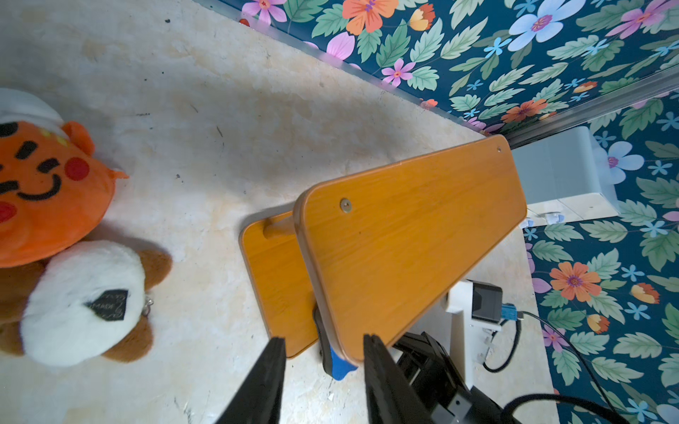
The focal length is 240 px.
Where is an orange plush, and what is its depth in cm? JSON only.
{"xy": [57, 186], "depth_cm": 14.3}
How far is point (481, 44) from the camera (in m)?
0.39
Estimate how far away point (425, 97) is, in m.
0.50
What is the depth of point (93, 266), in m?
0.16
